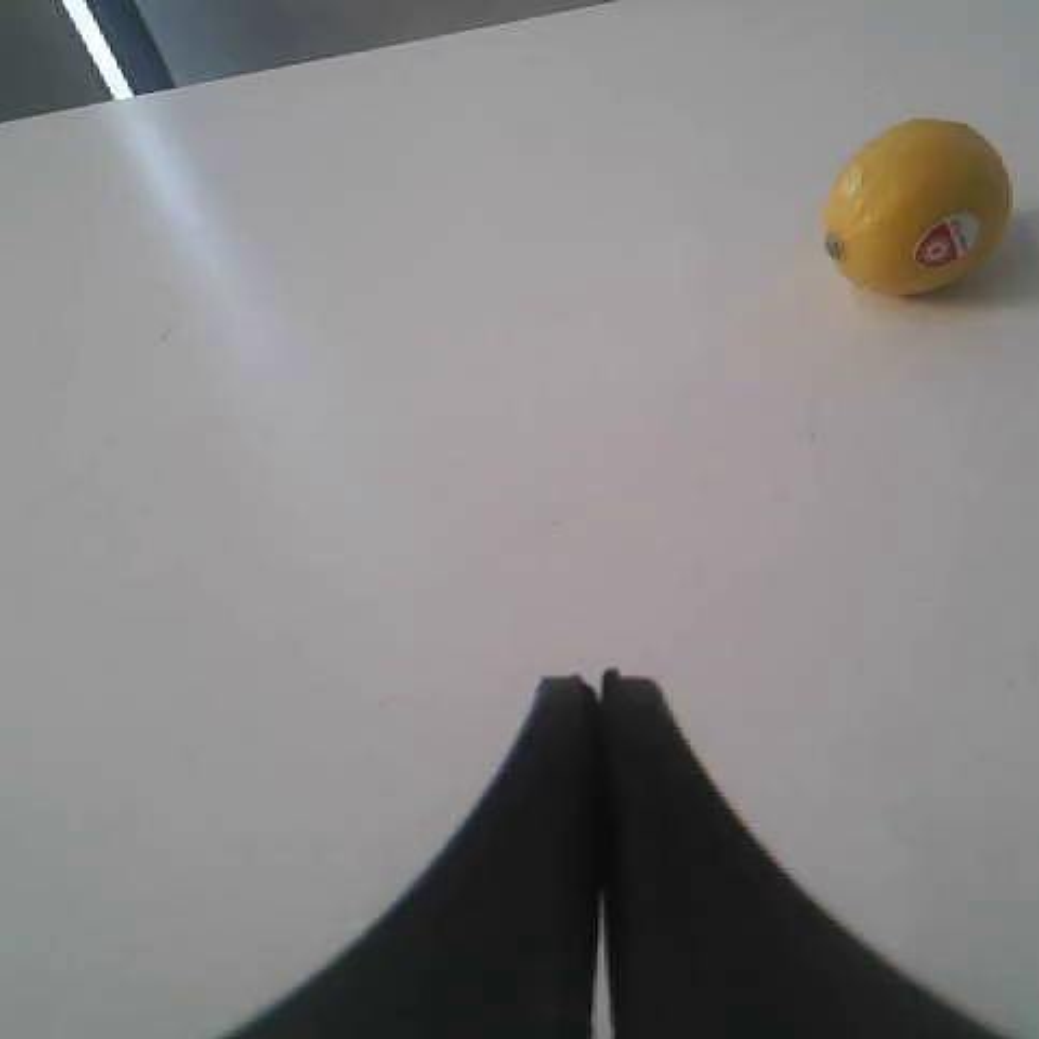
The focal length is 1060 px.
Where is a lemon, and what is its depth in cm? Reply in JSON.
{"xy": [916, 206], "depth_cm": 34.4}
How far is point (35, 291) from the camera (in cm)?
52.2
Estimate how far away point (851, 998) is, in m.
0.062
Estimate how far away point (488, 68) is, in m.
0.654
